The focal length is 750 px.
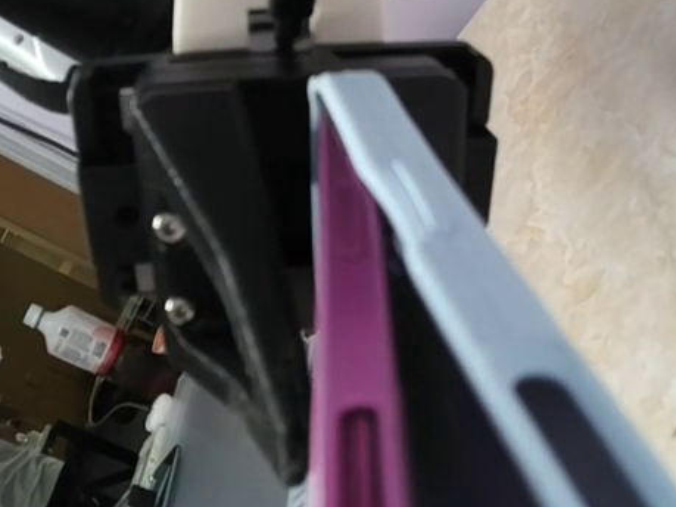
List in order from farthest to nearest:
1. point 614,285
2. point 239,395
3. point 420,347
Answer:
point 614,285 > point 239,395 > point 420,347

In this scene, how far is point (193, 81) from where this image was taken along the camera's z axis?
14.9 centimetres

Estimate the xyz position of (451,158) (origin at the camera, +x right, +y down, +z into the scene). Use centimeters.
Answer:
(2.2, -1.8, 14.2)

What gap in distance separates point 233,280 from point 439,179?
0.043m

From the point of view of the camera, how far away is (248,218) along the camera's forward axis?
12.8 cm

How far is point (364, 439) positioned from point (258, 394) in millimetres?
58

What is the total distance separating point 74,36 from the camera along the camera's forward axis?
0.716ft

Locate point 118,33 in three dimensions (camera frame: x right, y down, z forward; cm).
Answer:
(-6.7, -6.7, 21.9)

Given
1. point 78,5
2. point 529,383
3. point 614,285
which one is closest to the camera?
point 529,383

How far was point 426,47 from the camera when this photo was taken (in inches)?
7.04

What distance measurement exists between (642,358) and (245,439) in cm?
44.1

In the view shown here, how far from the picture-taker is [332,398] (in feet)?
0.218

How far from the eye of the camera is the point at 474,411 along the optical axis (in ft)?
0.239

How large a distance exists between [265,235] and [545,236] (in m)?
0.274

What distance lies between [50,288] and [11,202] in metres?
3.618

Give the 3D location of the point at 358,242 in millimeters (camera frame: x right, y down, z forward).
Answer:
(2, -1, 88)

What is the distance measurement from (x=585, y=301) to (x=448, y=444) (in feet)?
0.847

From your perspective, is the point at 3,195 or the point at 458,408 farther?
the point at 3,195

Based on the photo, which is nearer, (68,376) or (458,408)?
(458,408)

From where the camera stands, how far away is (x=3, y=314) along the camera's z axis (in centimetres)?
476.3

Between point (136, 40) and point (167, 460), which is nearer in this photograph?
point (136, 40)

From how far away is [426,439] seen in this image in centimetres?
8.3

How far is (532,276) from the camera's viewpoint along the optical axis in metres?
0.367
